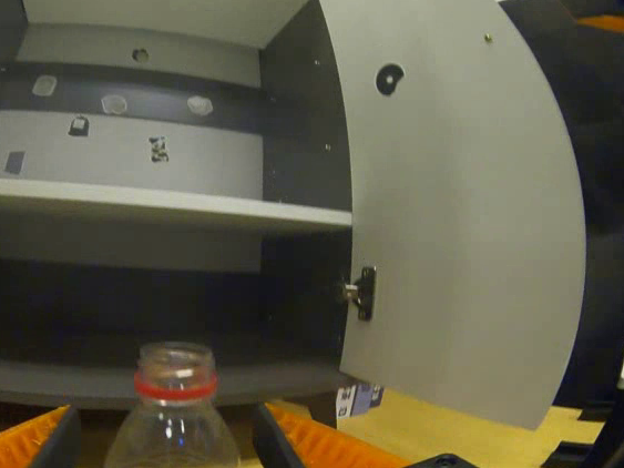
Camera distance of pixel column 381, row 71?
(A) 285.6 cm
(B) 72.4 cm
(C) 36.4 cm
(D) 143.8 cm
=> C
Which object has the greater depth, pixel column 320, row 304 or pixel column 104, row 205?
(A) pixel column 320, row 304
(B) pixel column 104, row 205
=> A
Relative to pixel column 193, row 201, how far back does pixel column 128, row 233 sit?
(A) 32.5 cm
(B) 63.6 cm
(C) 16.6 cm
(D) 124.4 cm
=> C
